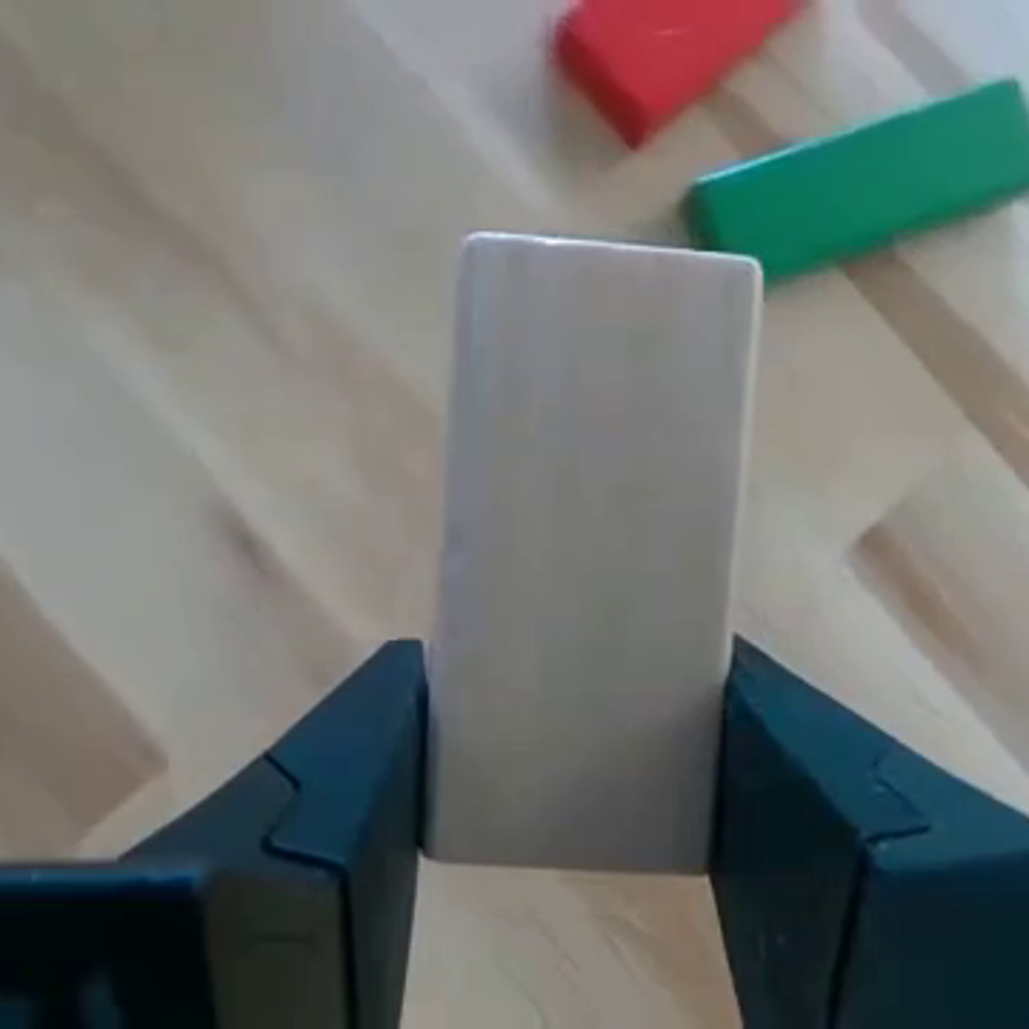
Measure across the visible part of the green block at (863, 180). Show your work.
Actual span ≈ 2.6 cm
Endpoints: (848, 133), (885, 247)
Span in the image = √((885 − 848)² + (247 − 133)²) = 120 px
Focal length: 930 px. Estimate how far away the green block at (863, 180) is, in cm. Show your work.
Depth = focal length × actual span ÷ span in the image = 930 × 2.6 ÷ 120 = 20.1 cm
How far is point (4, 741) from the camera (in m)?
0.190
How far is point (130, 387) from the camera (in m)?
0.196
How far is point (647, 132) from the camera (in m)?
0.200
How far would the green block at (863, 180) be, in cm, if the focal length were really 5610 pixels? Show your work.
Depth = focal length × actual span ÷ span in the image = 5610 × 2.6 ÷ 120 = 121.5 cm
